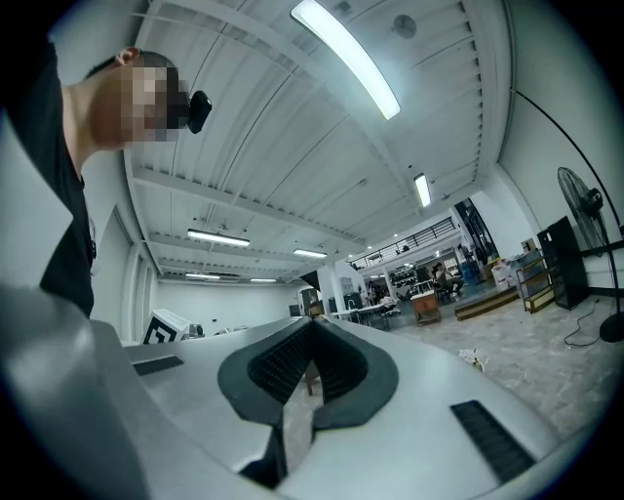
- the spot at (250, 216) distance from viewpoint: 2.7 m
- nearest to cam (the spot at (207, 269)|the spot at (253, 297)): The spot at (207, 269)
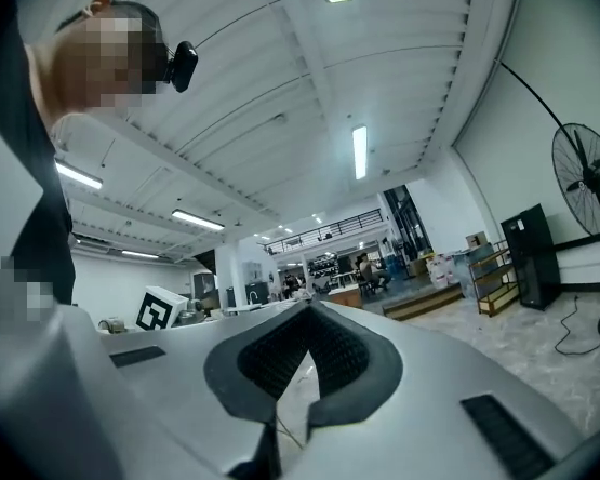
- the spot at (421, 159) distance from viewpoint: 3.0 m
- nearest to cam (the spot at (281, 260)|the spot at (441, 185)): The spot at (441, 185)
